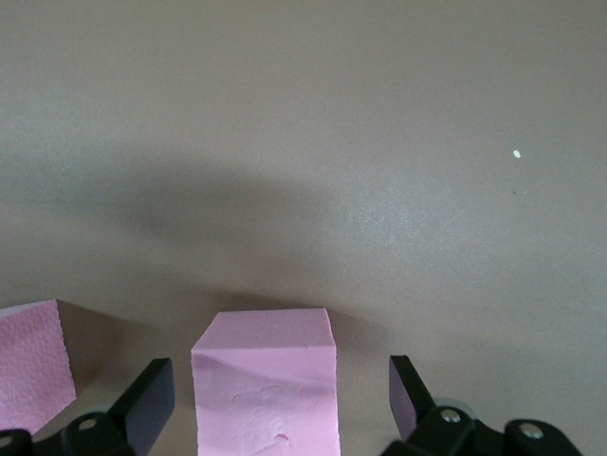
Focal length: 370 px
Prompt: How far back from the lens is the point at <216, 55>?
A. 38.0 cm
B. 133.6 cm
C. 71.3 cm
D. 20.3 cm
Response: D

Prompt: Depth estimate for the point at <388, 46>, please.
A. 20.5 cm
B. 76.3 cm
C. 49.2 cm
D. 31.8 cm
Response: A

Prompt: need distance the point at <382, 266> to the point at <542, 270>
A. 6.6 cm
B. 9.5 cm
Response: B

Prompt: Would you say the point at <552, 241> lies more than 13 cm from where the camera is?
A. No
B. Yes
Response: B

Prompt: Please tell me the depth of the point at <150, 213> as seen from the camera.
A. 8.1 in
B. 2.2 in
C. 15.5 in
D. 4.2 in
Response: A

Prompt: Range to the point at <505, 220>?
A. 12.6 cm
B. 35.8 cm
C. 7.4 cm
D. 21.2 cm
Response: D

